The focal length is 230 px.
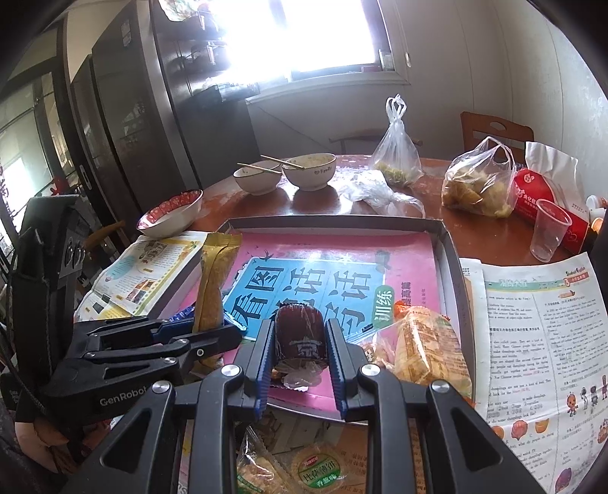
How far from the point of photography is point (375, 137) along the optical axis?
40.95 inches

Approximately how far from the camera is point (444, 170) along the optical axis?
1.523ft

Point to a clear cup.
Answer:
[548,227]

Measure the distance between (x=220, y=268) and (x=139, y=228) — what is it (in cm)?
37.7

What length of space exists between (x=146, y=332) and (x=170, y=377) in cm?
7.5

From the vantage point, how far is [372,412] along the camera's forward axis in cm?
6.1

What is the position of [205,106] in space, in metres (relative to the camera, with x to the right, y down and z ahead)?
(-0.407, -0.676, 0.756)

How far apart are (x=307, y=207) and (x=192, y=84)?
0.88m

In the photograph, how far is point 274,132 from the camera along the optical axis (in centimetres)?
119.9

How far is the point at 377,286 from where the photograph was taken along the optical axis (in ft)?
0.74

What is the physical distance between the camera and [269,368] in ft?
0.30

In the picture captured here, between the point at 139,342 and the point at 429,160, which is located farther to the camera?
the point at 429,160

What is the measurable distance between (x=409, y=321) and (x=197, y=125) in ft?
3.48

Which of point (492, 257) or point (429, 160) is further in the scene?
point (429, 160)

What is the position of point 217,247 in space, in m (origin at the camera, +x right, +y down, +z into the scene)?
(-0.062, -0.013, 0.163)

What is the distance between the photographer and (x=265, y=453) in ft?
0.36

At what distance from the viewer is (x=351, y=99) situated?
968mm

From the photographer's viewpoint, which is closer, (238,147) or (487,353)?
(487,353)
